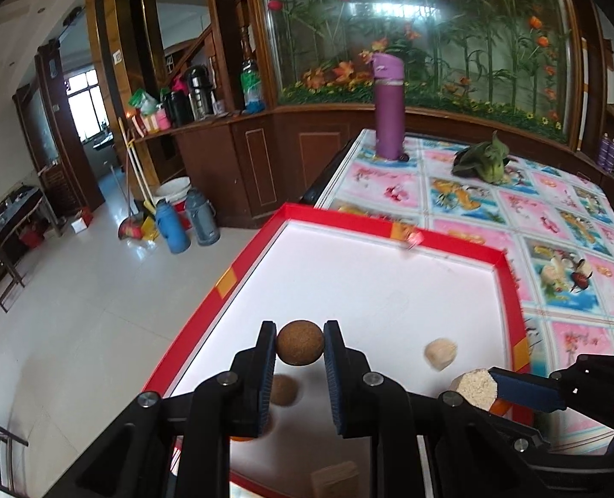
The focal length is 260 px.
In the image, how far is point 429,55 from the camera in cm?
94.5

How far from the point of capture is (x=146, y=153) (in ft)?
5.152

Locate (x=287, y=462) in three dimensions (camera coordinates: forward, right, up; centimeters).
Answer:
(12.4, -1.1, -13.3)

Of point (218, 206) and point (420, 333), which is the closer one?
point (420, 333)

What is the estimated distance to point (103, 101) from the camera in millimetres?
1351

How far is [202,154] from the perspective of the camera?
1.397m

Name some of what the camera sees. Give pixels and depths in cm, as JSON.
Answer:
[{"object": "beige speckled chunk", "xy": [474, 385], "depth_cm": 10.7}, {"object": "round brown fruit", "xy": [299, 342], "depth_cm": 10.5}, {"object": "leafy green vegetable", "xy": [482, 159], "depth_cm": 38.5}, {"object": "purple bottle", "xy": [389, 106], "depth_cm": 43.8}]

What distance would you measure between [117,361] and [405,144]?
145.7cm

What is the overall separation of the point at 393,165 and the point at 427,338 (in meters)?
0.381

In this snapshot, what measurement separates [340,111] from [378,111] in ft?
2.787

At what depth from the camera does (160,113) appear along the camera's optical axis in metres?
1.290

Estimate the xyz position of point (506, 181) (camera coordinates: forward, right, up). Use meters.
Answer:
(0.421, 0.418, 0.147)

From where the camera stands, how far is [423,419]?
2.41 inches

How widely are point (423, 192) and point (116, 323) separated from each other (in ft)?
5.022

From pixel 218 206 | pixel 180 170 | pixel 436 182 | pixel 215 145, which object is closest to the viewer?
pixel 436 182

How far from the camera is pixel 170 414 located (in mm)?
59

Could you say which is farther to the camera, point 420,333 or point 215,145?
point 215,145

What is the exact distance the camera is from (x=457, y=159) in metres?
0.427
